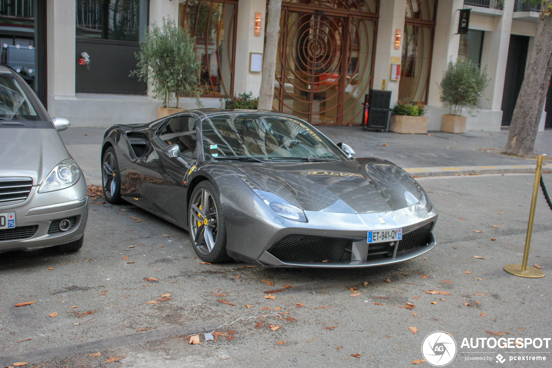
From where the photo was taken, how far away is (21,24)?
42.6 feet

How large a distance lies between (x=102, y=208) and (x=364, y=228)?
3562 millimetres

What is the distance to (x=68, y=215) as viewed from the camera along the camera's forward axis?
409 centimetres

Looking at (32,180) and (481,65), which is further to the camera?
(481,65)

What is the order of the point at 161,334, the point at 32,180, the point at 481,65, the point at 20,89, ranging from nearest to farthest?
1. the point at 161,334
2. the point at 32,180
3. the point at 20,89
4. the point at 481,65

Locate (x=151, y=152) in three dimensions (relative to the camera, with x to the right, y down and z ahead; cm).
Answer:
(-133, -34, 552)

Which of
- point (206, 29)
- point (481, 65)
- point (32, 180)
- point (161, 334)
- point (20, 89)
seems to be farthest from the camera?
point (481, 65)

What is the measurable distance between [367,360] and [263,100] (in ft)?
23.8

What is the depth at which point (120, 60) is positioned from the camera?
43.6 feet

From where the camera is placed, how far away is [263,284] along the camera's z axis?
4062mm

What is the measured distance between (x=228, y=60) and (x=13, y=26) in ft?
18.4

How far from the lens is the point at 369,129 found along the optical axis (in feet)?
53.0

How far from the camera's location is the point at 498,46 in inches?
760

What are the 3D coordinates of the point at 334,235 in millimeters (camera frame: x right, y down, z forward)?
(437, 385, 3846)

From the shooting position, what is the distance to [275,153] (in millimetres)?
5008

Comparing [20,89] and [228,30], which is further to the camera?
[228,30]

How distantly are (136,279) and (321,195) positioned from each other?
1596 millimetres

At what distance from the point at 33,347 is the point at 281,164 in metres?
2.58

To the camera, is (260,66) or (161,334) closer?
(161,334)

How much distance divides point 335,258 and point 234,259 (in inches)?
36.1

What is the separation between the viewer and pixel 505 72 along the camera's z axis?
65.7 feet

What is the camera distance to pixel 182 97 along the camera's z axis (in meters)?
14.0

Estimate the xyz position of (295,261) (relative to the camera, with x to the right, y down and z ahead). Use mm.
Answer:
(147, 584, 3916)
